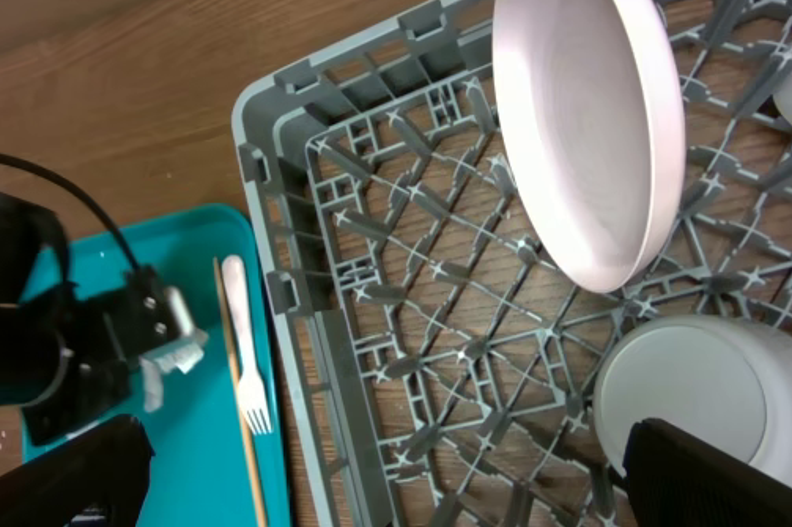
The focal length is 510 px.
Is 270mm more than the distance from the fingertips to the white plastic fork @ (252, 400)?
no
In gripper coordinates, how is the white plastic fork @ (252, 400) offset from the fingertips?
left 116mm / down 222mm / forward 275mm
